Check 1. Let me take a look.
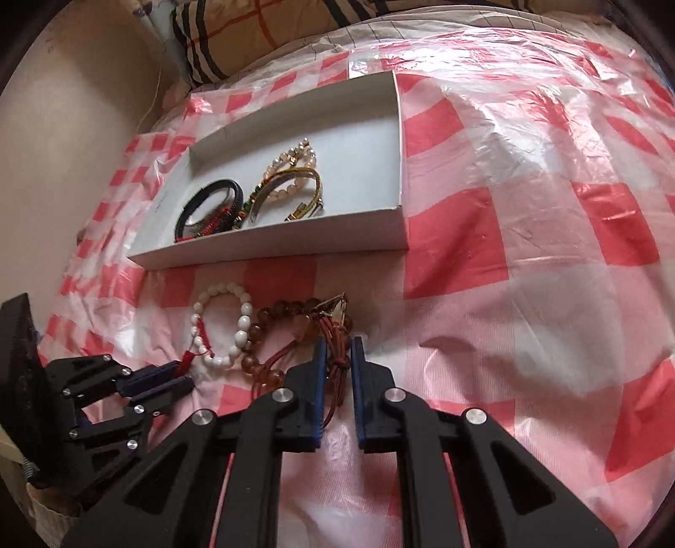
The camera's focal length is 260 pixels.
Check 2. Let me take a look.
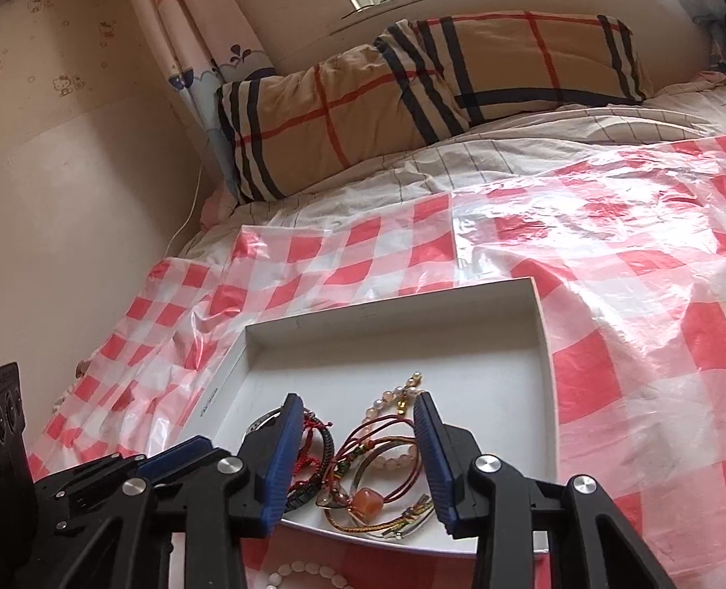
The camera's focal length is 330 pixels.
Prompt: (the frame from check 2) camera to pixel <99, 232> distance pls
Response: Maybe 27.9 in.

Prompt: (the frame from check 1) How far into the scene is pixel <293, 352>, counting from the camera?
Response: 5.6 in from the camera.

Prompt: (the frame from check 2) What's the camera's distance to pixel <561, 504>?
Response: Maybe 2.4 in.

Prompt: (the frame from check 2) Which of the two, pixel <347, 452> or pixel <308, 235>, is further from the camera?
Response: Pixel <308, 235>.

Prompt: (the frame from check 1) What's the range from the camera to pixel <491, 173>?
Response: Looks like 4.6 in.

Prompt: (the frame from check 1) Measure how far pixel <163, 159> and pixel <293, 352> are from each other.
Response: My estimate is 20.7 in.

